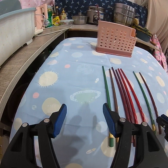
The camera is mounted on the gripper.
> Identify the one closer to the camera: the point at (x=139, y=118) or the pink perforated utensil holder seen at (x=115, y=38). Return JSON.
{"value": "point at (x=139, y=118)"}
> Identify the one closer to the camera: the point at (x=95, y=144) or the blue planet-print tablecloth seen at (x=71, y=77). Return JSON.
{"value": "point at (x=95, y=144)"}
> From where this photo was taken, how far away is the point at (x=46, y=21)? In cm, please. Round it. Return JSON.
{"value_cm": 54}
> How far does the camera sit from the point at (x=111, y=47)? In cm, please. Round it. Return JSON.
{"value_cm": 31}
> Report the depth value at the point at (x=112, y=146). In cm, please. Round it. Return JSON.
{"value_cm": 11}
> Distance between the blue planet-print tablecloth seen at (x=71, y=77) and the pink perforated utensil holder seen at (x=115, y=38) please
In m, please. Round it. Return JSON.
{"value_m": 0.25}
